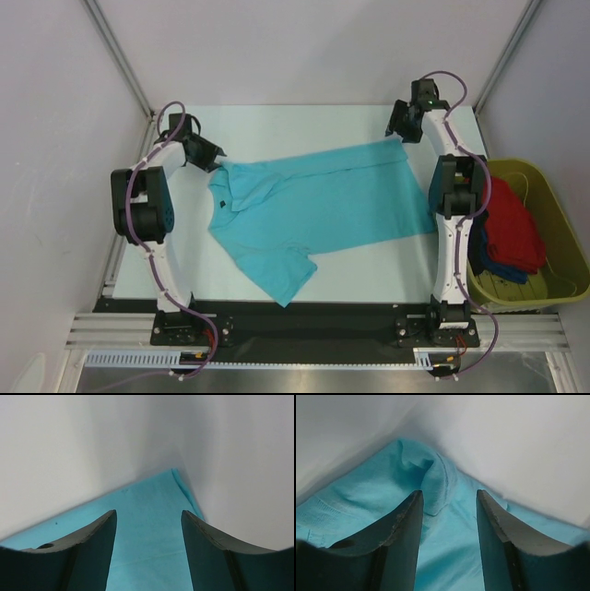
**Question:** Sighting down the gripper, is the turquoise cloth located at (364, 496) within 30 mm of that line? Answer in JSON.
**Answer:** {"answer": false}

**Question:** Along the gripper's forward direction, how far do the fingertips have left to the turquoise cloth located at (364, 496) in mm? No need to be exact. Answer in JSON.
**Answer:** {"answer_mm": 5}

